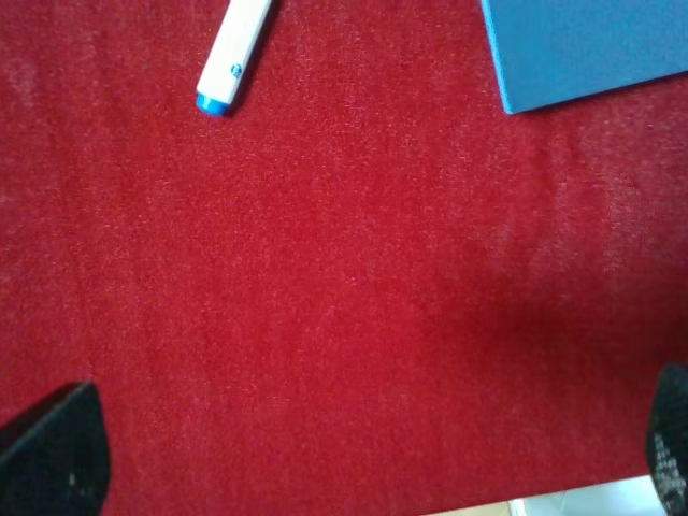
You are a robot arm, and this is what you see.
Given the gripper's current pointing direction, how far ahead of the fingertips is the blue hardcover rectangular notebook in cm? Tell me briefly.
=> The blue hardcover rectangular notebook: 20.4 centimeters.
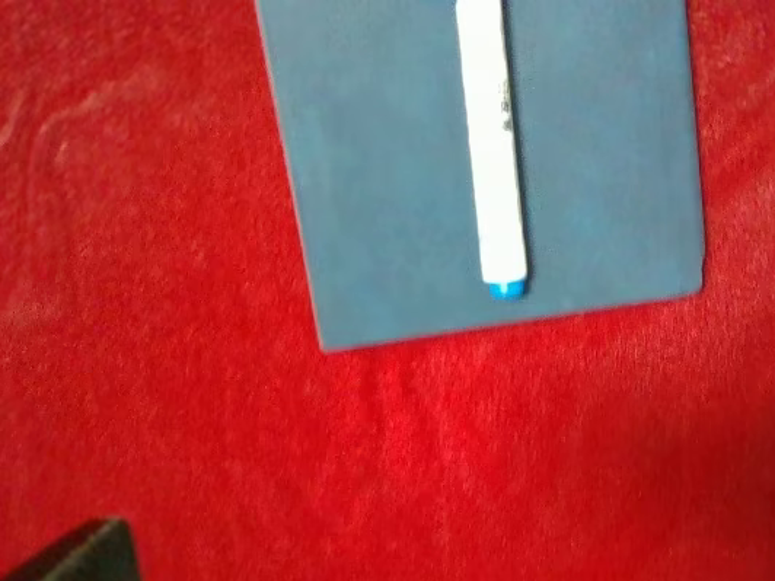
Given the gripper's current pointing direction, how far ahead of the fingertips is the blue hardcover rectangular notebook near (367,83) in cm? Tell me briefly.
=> The blue hardcover rectangular notebook: 22.4 centimeters.
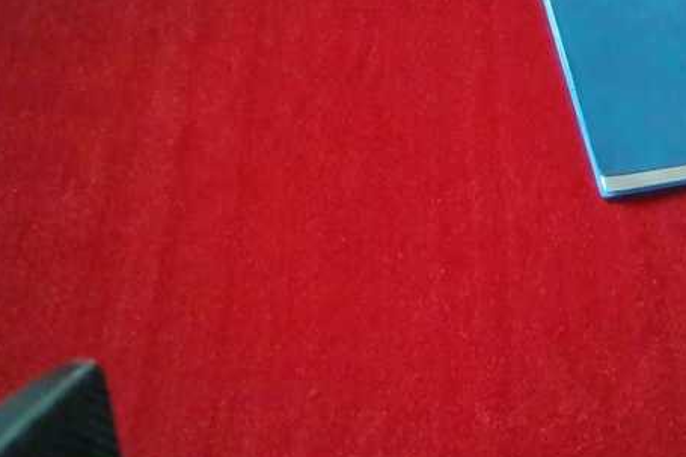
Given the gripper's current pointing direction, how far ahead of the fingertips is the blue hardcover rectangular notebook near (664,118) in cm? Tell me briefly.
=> The blue hardcover rectangular notebook: 26.7 centimeters.
